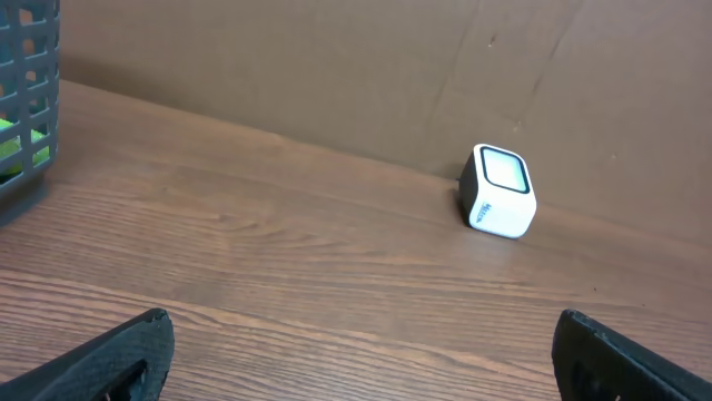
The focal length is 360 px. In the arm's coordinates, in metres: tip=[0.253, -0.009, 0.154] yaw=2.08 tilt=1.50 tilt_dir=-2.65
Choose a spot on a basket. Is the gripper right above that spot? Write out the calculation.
Basket: at (38, 144)
Going straight down, the gripper lands: below the image
Offset right in the image ≈ -0.246 m
Offset up in the image ≈ 0.215 m
Image right, in the arm's axes = (cos(yaw), sin(yaw)) = (cos(2.08), sin(2.08)) = (-0.487, 0.873)
Image up, in the arm's axes = (-sin(yaw), cos(yaw)) = (-0.873, -0.487)
Move = offset right · image right + offset up · image up = -0.246 · (-0.487, 0.873) + 0.215 · (-0.873, -0.487) = (-0.068, -0.319) m
Target = tip + move = (0.253, -0.009) + (-0.068, -0.319) = (0.185, -0.328) m
Distance to move = √((-0.068)² + (-0.319)²) = 0.326 m
Lined up (within 0.02 m)? 0.326 ≥ 0.02, so no
